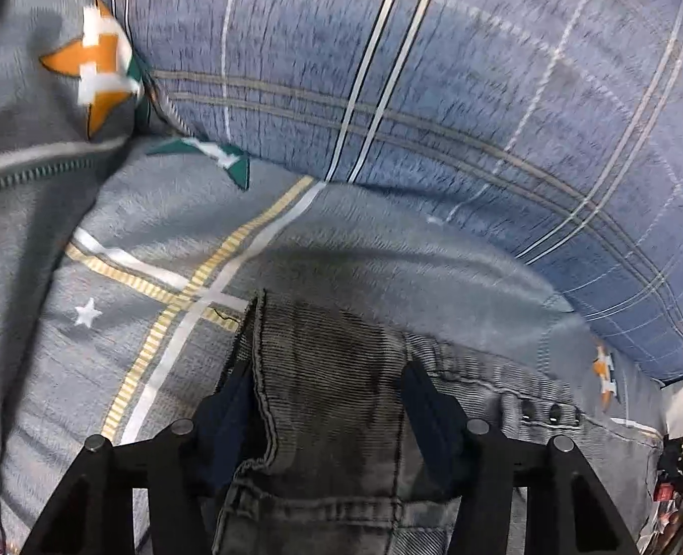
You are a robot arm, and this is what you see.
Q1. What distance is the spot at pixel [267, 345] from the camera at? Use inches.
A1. Approx. 5 in

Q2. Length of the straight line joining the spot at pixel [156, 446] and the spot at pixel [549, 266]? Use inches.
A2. Approx. 10 in

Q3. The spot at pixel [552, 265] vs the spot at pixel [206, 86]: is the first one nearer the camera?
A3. No

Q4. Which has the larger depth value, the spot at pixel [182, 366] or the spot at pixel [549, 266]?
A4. The spot at pixel [549, 266]

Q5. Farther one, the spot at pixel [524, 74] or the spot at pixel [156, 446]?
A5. The spot at pixel [524, 74]

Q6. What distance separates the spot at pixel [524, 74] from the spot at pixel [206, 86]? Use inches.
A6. Approx. 7 in

